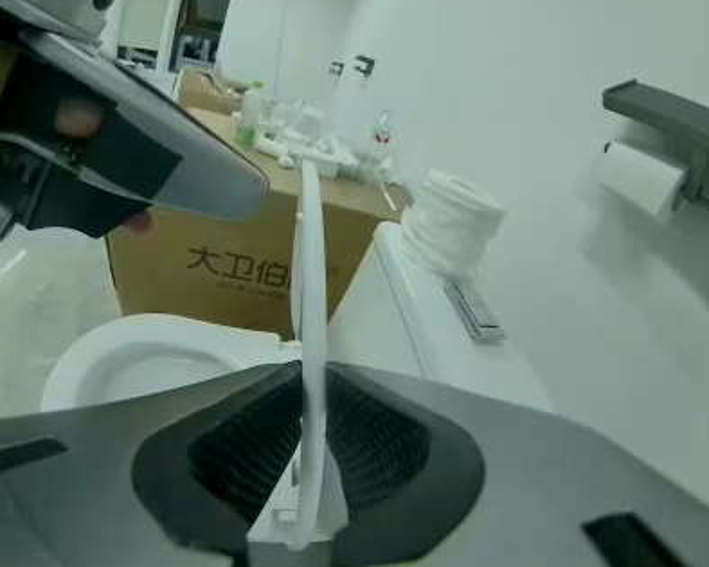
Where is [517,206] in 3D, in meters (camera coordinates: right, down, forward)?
(0.310, -0.134, 0.466)

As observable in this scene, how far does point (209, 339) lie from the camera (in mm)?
467

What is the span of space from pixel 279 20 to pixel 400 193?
3354mm

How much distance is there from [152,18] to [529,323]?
473.2 cm

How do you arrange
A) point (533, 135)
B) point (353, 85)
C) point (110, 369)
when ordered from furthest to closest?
point (353, 85), point (533, 135), point (110, 369)

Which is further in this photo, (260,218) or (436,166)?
(436,166)

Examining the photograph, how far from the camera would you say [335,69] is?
2149 millimetres

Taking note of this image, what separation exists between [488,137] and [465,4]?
52.6 centimetres

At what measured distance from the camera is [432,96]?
731 mm

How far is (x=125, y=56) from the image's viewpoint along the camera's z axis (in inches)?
81.79

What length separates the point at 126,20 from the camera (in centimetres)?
175.3

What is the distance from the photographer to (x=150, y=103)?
0.175ft

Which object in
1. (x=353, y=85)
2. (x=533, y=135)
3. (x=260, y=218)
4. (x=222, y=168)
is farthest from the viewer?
(x=353, y=85)

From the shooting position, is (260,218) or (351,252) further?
(351,252)

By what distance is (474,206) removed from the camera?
0.278 m

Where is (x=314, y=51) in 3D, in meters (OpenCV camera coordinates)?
(-0.427, -2.836, 2.561)

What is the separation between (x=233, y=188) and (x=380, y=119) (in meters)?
0.895

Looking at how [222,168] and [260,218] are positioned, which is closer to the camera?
[222,168]

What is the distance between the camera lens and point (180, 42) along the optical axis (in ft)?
7.456

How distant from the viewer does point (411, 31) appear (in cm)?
87.6

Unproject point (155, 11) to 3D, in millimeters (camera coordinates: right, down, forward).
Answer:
(-2522, -3454, 1832)

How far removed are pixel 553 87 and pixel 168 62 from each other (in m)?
4.320

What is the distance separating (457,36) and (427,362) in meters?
0.916
